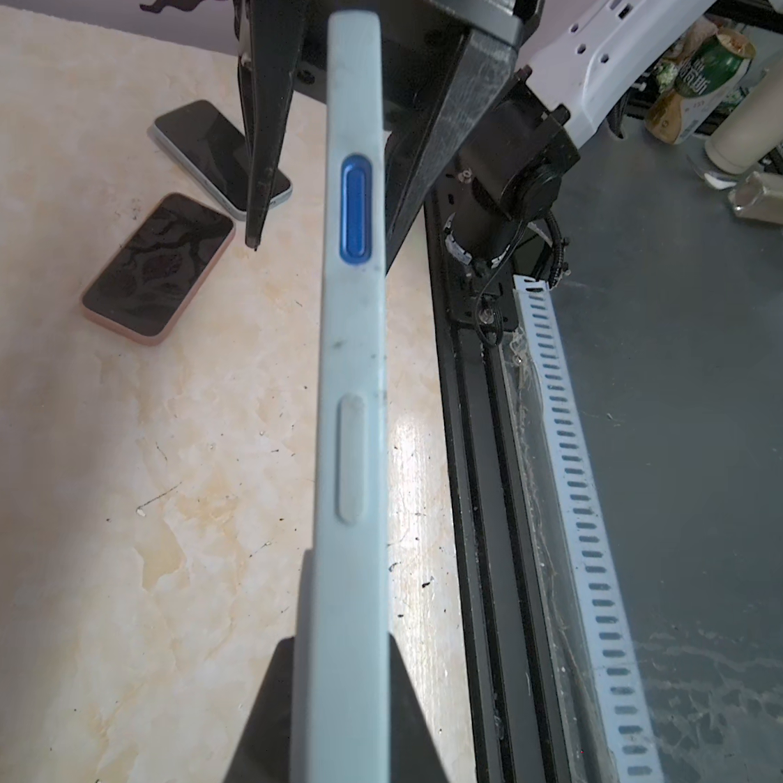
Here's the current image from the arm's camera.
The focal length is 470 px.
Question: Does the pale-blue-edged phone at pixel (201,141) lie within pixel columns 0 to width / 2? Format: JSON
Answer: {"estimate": "yes"}

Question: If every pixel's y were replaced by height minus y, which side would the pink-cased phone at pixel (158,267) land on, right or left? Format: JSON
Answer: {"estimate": "left"}

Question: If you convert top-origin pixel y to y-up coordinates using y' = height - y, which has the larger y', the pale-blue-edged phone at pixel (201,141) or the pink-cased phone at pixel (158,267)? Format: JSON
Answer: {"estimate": "the pale-blue-edged phone"}

